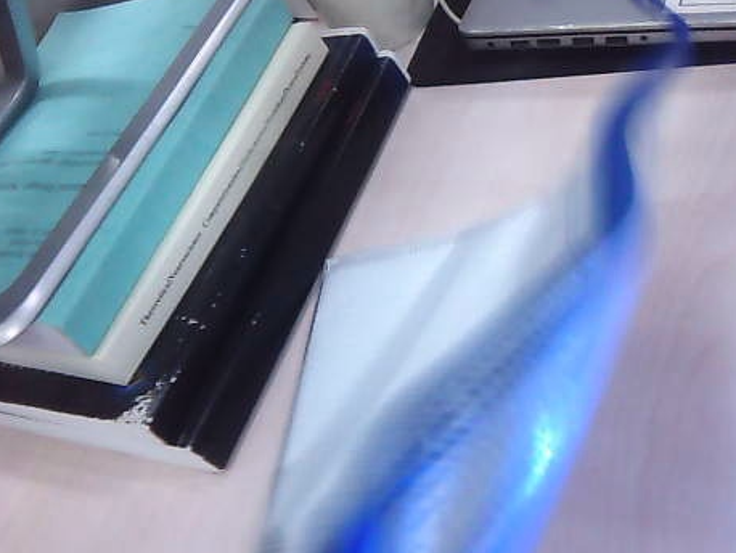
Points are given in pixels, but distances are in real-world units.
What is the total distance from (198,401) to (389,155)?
7.76 inches

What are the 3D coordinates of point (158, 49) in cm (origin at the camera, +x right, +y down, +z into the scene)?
(-12.2, -13.3, 44.7)

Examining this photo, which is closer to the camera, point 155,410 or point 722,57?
point 155,410

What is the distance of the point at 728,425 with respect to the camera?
0.903ft

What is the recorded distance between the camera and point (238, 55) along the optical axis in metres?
0.427

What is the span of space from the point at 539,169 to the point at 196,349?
0.676 feet

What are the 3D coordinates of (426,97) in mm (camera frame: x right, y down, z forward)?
(39, -119, 485)

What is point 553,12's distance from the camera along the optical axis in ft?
1.492

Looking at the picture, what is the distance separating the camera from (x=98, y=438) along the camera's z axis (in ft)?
1.257

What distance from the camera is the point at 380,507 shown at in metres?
0.314

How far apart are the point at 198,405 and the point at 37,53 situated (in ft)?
0.838

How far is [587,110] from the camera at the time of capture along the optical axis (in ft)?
1.367

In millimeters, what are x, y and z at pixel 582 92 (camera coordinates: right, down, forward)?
(127, -110, 428)

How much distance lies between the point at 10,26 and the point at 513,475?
14.60 inches

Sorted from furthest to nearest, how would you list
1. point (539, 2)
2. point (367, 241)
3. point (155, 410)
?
point (539, 2), point (367, 241), point (155, 410)

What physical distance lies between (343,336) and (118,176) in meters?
0.135

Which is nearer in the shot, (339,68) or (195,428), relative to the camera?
(195,428)

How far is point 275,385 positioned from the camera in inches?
15.07

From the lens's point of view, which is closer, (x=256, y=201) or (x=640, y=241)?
(x=640, y=241)

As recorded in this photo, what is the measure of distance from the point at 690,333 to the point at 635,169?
10.7 cm

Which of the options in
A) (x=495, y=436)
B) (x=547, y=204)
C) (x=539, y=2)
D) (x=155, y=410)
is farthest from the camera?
(x=539, y=2)

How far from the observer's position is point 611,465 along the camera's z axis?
0.284 m

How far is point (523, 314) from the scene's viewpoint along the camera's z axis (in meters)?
0.346
